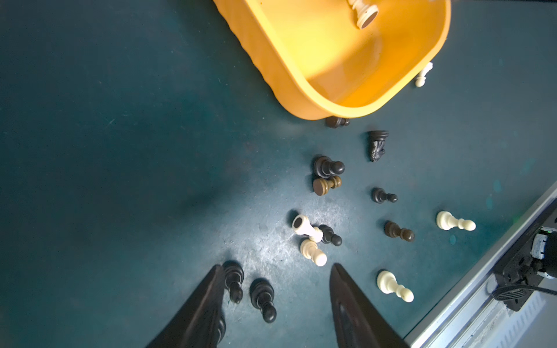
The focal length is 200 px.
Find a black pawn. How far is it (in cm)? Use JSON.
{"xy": [262, 289], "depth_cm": 16.6}
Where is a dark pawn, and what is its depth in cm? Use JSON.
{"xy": [393, 231], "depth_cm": 20.9}
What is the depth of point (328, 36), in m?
0.192
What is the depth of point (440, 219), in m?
0.238
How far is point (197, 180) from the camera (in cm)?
15.9
